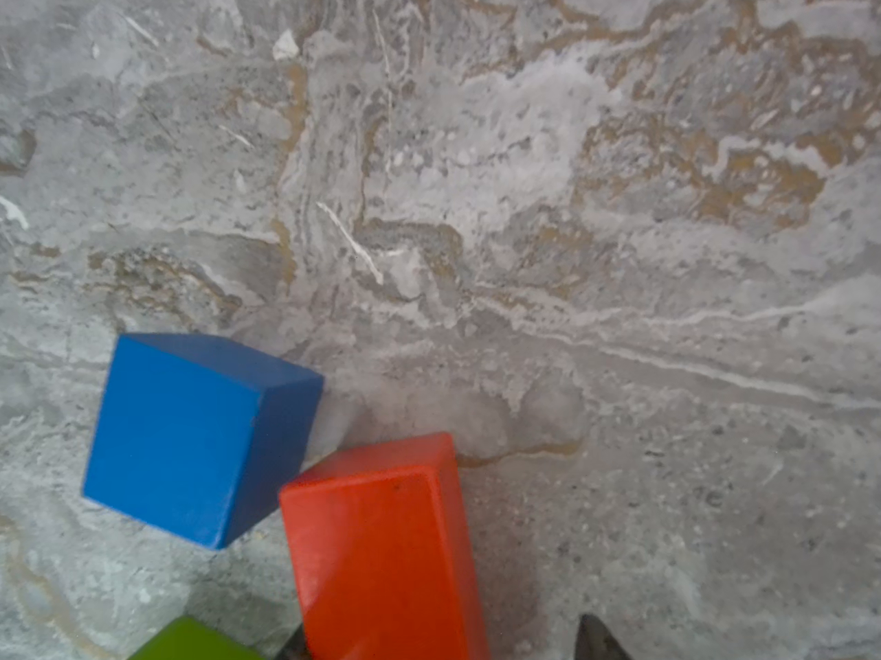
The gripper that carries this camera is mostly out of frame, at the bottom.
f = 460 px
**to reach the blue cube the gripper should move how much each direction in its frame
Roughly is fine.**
About 2 inches to the left, 2 inches up and 0 inches forward.

